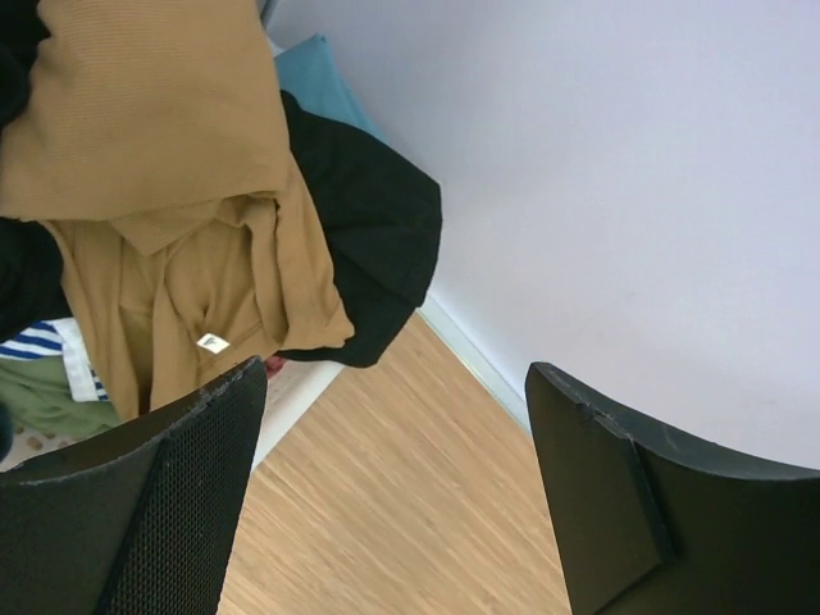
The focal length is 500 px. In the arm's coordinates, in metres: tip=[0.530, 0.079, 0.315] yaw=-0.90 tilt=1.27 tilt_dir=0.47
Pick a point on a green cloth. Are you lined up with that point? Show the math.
Green cloth: pixel (35, 393)
Going straight down, the gripper lands at: (198, 440)
Offset right in the picture ~ -0.106 m
Offset up in the picture ~ 0.021 m
Picture right, in the arm's axes = (cos(yaw), sin(yaw)) = (cos(-0.90), sin(-0.90)) = (0.622, -0.783)
Picture up, in the arm's axes = (-sin(yaw), cos(yaw)) = (0.783, 0.622)
Move = offset right * picture right + offset up * picture up = -0.106 * (0.622, -0.783) + 0.021 * (0.783, 0.622) = (-0.049, 0.096) m
New position = tip + move = (0.530, 0.079) + (-0.049, 0.096) = (0.481, 0.175) m
Distance to move = sqrt((-0.049)**2 + 0.096**2) = 0.108 m
Lined up (within 0.02 m)? 0.108 >= 0.02, so no
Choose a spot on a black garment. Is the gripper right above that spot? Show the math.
Black garment: pixel (377, 204)
Going straight down, the gripper lands at: (198, 440)
Offset right in the picture ~ 0.081 m
Offset up in the picture ~ 0.164 m
Picture right, in the arm's axes = (cos(yaw), sin(yaw)) = (cos(-0.90), sin(-0.90)) = (0.622, -0.783)
Picture up, in the arm's axes = (-sin(yaw), cos(yaw)) = (0.783, 0.622)
Move = offset right * picture right + offset up * picture up = 0.081 * (0.622, -0.783) + 0.164 * (0.783, 0.622) = (0.179, 0.039) m
New position = tip + move = (0.530, 0.079) + (0.179, 0.039) = (0.709, 0.118) m
Distance to move = sqrt(0.179**2 + 0.039**2) = 0.183 m
Lined up (within 0.02 m)? 0.183 >= 0.02, so no
